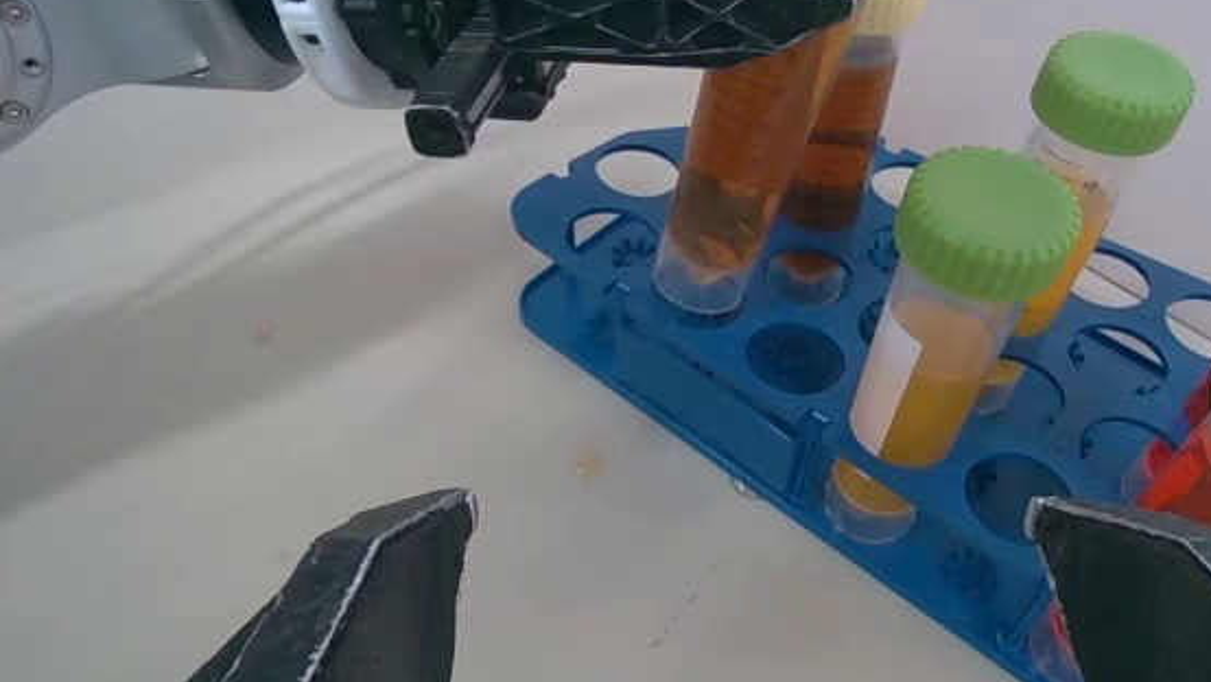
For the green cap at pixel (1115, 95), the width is 3.4 centimetres.
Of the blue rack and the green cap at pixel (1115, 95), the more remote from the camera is the blue rack.
